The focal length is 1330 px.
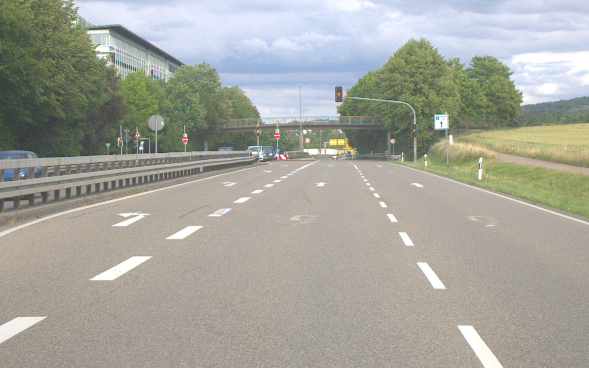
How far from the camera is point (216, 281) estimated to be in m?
14.6

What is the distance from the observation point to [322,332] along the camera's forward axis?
10.8 m

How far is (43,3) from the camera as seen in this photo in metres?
76.3

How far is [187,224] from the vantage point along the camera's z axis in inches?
970

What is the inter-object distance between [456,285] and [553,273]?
1.80 meters

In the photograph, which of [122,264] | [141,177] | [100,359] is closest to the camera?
[100,359]

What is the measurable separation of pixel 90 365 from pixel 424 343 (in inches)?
102

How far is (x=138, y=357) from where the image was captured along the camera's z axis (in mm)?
9452

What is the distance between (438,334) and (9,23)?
6294 cm

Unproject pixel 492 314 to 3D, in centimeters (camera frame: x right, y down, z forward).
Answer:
(177, 116, 1187)

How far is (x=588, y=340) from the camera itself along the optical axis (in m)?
10.3

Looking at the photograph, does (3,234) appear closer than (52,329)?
No

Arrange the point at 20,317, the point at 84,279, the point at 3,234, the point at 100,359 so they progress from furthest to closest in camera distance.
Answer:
the point at 3,234 > the point at 84,279 > the point at 20,317 > the point at 100,359

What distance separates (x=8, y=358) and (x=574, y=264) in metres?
9.18

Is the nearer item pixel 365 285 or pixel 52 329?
pixel 52 329

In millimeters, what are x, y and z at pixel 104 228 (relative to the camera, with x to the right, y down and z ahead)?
(-3346, 778, 23569)

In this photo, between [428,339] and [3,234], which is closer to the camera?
[428,339]

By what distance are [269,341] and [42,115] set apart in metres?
69.8

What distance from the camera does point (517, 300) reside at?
1295 cm

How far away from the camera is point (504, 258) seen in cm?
1763

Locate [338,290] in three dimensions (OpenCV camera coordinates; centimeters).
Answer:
(45, 108, 1370)

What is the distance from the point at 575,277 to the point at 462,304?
10.0 feet

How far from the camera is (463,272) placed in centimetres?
1578
